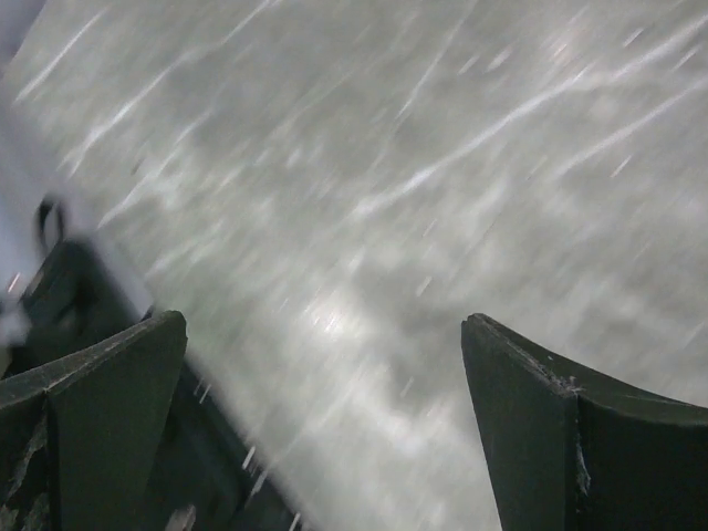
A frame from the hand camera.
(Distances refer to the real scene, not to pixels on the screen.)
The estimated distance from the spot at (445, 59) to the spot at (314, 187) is 8 cm.
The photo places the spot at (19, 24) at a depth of 36 cm.
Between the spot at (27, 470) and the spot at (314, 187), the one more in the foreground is the spot at (27, 470).
